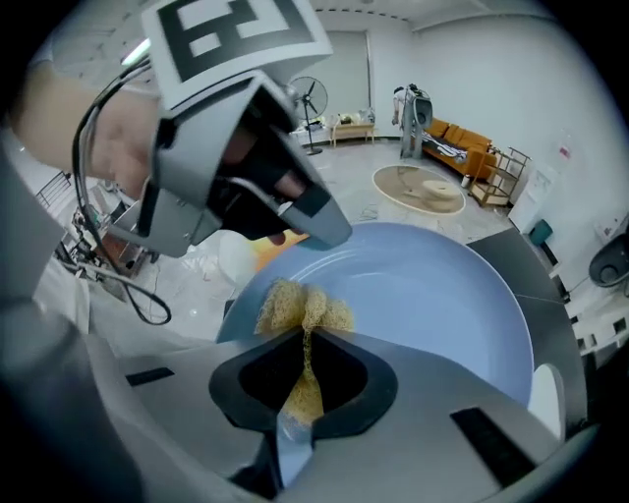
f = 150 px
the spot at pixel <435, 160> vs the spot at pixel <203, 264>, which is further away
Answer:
The spot at pixel <435, 160>, it's more distant.
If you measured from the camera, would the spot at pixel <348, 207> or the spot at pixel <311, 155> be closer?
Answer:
Going with the spot at pixel <348, 207>.
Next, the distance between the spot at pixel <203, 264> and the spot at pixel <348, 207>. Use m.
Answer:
About 1.52 m, straight-line.
